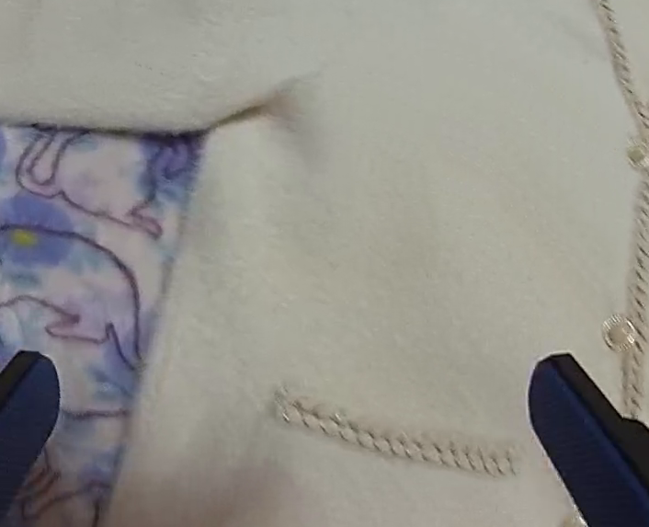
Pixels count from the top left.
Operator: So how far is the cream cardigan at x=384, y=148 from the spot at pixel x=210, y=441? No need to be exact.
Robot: ~7in
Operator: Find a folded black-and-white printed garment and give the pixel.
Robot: not found
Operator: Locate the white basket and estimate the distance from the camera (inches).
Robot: not found
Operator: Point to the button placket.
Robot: x=632, y=257
